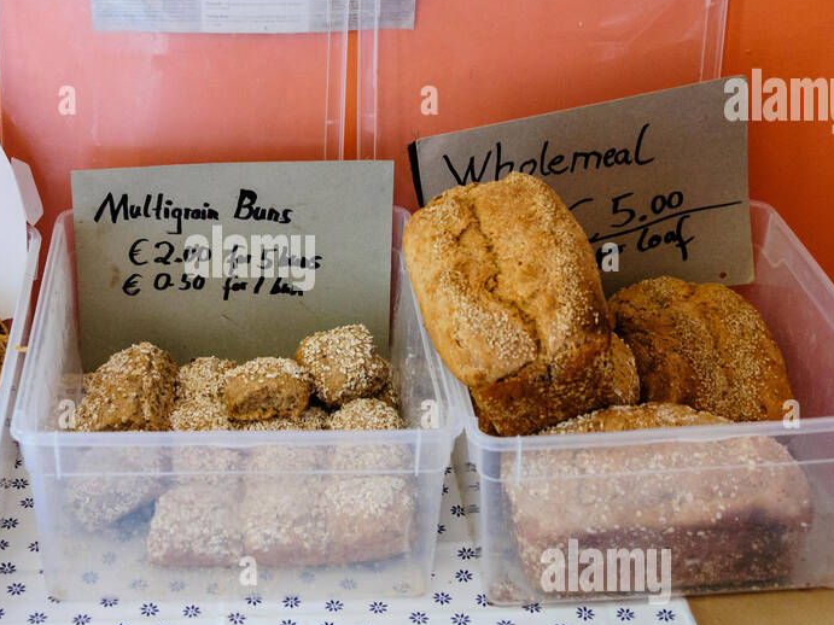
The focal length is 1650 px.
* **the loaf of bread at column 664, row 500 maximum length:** 0.22 m
